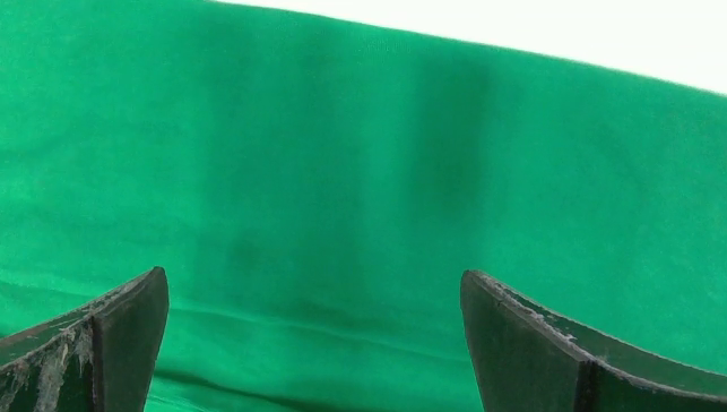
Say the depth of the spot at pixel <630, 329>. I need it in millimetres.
177
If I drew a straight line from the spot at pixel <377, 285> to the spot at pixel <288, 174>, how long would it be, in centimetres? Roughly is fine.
5
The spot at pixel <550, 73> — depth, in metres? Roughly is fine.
0.17
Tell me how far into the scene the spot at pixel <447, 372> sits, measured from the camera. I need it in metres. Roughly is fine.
0.18
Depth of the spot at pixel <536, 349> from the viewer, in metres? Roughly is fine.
0.10
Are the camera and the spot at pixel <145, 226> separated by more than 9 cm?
yes
